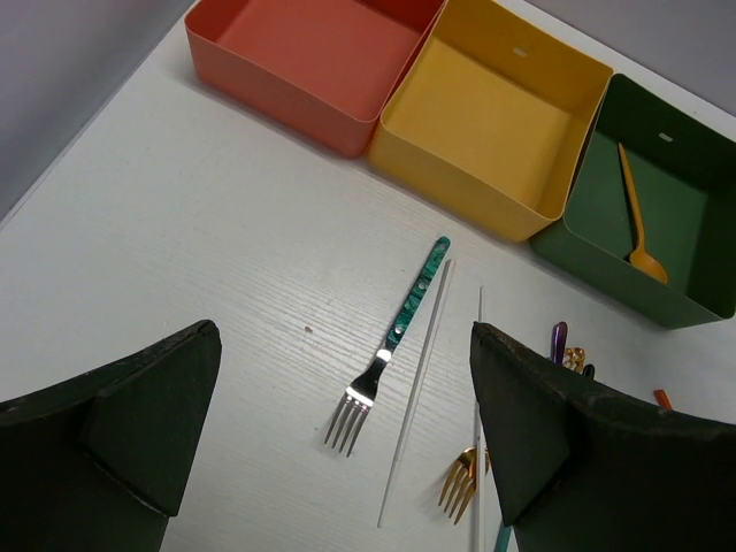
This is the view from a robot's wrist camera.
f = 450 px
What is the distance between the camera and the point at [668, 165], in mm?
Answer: 511 mm
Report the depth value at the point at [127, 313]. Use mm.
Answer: 353 mm
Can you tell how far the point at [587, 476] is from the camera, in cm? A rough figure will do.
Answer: 7 cm
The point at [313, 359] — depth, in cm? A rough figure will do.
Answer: 37 cm
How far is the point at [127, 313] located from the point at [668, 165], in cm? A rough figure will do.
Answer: 58 cm
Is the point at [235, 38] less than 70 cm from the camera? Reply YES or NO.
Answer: YES
